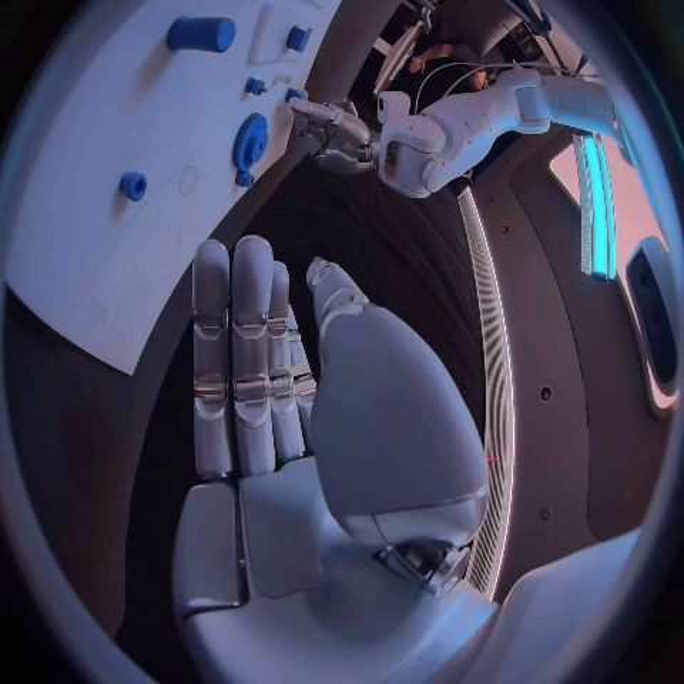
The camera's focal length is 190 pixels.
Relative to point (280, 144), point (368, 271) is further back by 50.9 cm.
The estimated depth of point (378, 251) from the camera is 84.6 cm.
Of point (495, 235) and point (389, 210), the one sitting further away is point (495, 235).
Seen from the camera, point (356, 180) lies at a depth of 95.3 cm.
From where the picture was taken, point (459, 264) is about 138.0 cm away.
